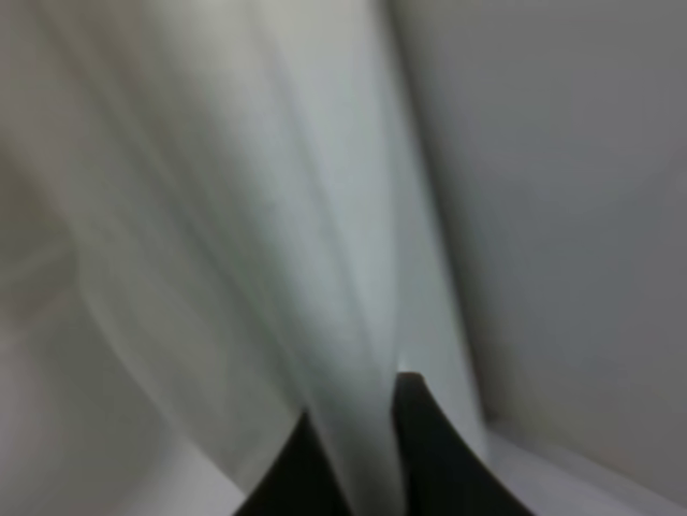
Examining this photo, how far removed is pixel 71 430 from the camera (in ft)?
0.97
